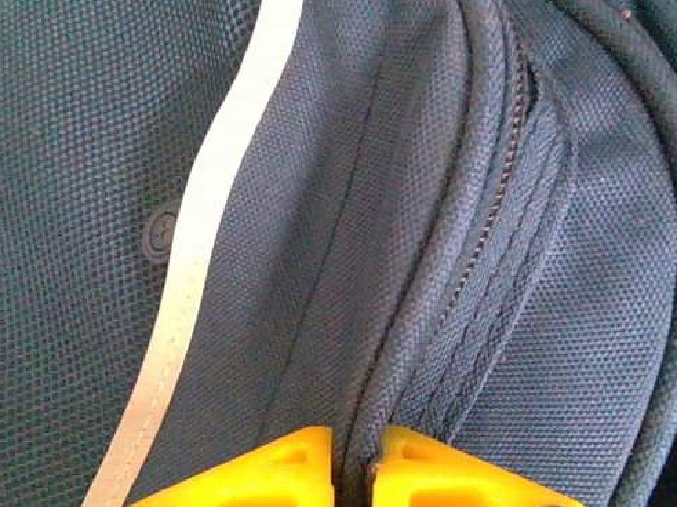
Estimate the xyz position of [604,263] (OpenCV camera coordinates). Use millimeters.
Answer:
(49, 2, 98)

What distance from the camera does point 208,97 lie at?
118mm

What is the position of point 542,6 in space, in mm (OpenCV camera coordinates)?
(44, -53, 114)

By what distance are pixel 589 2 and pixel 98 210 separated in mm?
115

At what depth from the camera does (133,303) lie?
0.119 meters

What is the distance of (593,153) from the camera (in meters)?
0.100

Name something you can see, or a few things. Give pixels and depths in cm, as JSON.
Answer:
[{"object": "navy-blue fabric backpack", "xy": [32, 269], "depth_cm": 12.4}]

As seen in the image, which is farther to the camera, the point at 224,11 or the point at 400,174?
the point at 224,11

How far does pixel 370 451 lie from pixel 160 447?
58mm

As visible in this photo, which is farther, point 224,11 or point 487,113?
point 224,11

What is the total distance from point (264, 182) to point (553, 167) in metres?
0.056

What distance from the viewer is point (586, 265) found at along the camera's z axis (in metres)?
0.098

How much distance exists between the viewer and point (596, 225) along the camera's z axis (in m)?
0.099

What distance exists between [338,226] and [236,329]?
0.107 ft

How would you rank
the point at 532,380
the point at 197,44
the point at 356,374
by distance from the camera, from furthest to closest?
the point at 197,44, the point at 532,380, the point at 356,374

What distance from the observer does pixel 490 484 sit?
0.069 m

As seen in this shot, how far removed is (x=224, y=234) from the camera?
11.3 centimetres

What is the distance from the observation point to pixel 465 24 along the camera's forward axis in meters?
0.086
